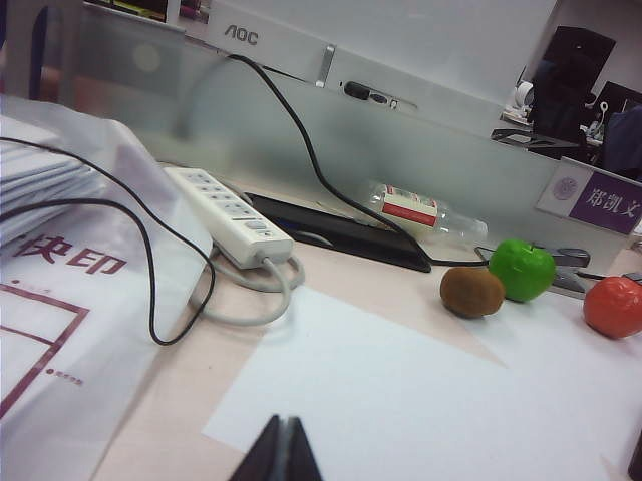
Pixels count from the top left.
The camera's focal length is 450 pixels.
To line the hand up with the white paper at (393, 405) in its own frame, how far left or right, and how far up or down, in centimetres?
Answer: 5.8 to the right and 20.8 down
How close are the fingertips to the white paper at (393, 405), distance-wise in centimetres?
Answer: 28.6
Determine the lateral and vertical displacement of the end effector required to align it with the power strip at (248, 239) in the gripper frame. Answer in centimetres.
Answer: 7.2 to the left and 13.0 down
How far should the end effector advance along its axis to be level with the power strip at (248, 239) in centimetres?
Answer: 31.6
